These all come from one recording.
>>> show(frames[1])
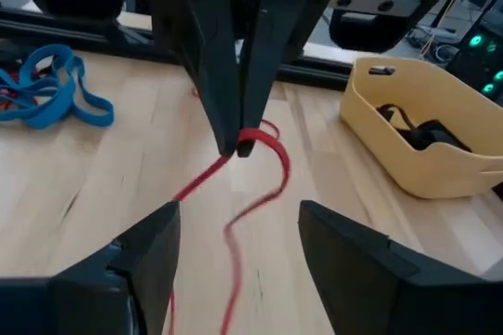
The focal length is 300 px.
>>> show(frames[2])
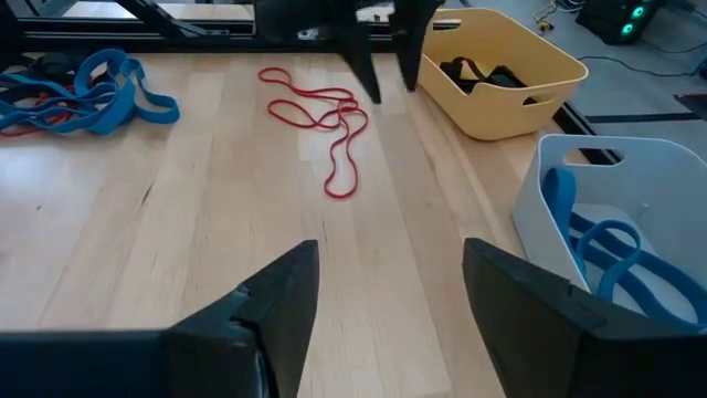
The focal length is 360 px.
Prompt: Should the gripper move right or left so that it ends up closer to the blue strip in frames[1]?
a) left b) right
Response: a

